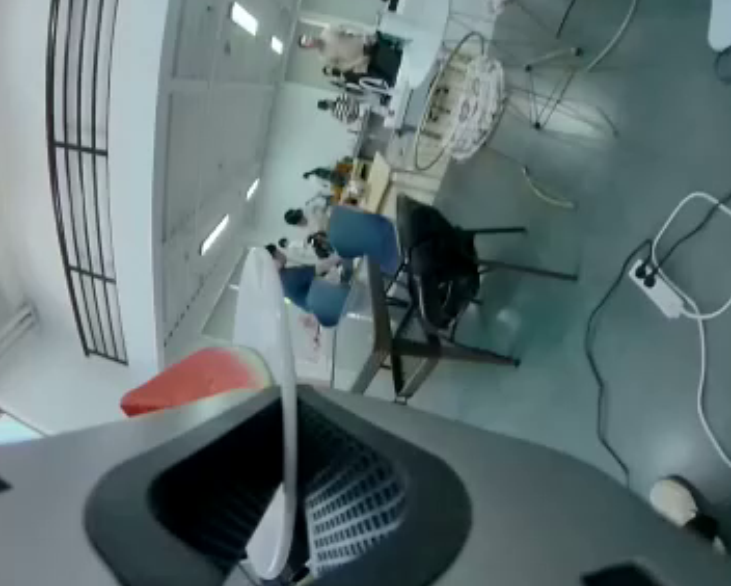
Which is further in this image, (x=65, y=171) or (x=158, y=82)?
(x=65, y=171)

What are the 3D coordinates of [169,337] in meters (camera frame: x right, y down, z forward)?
(-2.641, 0.696, 3.776)

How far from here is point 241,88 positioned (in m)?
3.574

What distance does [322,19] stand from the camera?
4.288m

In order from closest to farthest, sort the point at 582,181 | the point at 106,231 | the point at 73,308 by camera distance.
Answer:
the point at 582,181 < the point at 106,231 < the point at 73,308

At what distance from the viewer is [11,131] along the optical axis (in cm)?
167.2

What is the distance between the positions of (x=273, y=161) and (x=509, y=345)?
18.061 ft

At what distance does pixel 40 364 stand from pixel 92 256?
2.069 m

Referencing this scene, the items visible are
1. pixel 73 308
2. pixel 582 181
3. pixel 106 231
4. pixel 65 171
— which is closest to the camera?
pixel 582 181

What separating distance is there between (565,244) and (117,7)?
3233mm

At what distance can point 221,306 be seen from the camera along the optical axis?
17.248 ft

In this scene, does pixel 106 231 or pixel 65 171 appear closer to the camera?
pixel 65 171

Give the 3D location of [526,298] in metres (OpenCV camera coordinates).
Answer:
(0.779, 0.039, 1.506)

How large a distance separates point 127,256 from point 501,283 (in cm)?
334.0

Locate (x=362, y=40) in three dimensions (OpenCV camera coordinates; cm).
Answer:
(9.2, -280.1, 287.0)

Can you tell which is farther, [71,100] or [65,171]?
[65,171]

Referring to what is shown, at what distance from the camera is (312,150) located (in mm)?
5513

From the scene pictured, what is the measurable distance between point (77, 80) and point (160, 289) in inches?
92.82

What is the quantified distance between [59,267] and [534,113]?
17.031 feet

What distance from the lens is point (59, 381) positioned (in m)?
3.063

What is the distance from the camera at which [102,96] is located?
5.785ft

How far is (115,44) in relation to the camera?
1.411 metres

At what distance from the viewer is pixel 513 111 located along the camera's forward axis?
168.5 cm
